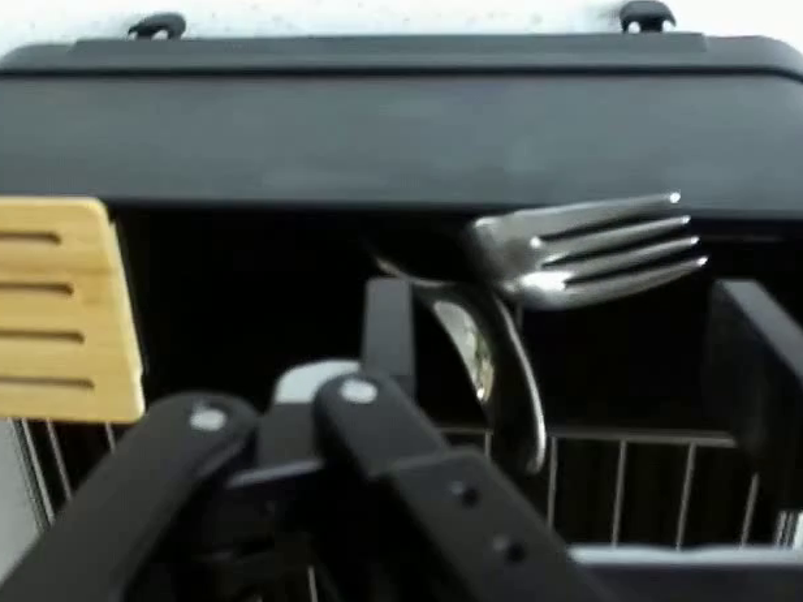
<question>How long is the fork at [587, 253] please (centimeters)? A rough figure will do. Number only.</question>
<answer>5</answer>
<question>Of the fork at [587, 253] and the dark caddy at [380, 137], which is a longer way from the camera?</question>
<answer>dark caddy</answer>
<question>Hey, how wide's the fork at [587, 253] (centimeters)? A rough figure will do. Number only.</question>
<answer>2</answer>
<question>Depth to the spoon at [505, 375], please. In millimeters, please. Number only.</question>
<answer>230</answer>
